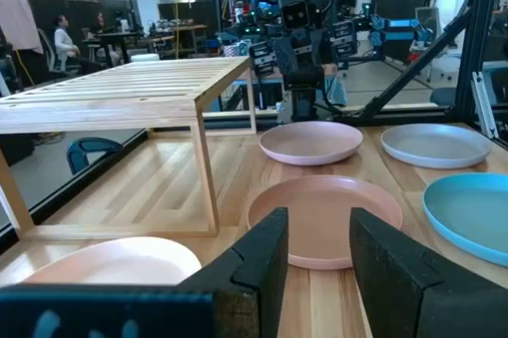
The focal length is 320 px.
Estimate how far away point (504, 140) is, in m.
0.70
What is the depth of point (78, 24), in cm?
425.8
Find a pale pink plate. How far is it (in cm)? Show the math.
Position in the image: (312, 143)
Edge pixels: (259, 143), (360, 143)
Apparent size = 360 - 259 = 101 px
Physical size ≈ 19.3 cm
Depth = focal length · physical size / apparent size = 320 · 19.3 / 101 = 61.1 cm
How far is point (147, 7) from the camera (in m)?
4.53
